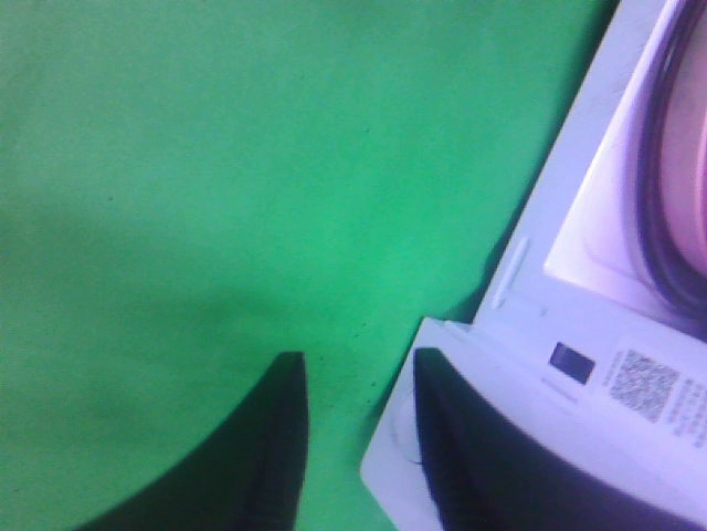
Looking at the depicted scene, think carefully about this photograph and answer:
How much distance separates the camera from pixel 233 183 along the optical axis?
237mm

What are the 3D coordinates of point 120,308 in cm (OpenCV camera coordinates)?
(-9.7, 2.6, 23.2)

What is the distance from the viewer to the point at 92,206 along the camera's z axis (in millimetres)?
215

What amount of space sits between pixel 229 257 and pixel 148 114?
0.068 m

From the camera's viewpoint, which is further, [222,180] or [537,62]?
[537,62]

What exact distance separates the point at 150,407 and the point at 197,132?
4.93 inches

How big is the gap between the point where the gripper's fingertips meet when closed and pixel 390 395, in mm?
202

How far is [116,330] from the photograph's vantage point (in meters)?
0.234

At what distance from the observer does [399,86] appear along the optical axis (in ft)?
0.850

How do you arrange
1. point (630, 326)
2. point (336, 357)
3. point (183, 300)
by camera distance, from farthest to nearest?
point (336, 357), point (183, 300), point (630, 326)

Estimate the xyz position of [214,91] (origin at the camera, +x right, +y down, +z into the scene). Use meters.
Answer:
(-0.056, -0.062, 0.223)

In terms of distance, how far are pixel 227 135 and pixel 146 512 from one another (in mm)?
183

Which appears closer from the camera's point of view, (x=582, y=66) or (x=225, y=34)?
(x=225, y=34)

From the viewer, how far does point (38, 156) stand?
202 mm

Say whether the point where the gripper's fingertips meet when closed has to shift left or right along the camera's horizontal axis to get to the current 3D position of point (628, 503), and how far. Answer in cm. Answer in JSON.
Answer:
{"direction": "right", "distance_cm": 2.7}

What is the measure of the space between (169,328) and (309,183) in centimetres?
8.9

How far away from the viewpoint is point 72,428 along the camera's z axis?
0.238m

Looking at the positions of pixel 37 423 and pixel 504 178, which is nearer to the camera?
pixel 37 423

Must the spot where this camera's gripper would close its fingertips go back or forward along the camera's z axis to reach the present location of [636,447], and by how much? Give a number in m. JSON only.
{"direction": "forward", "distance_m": 0.076}

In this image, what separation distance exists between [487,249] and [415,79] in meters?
0.106

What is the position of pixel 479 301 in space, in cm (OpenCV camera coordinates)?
(7.4, 3.3, 32.3)

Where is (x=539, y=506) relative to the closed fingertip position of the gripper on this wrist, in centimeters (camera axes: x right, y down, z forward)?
(2.0, -0.5, -4.3)

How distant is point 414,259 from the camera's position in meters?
0.292

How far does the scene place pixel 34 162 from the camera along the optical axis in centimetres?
20.3

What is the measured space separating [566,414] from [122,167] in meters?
0.198

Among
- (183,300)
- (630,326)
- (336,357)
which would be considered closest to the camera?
(630,326)

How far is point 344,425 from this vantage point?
305mm
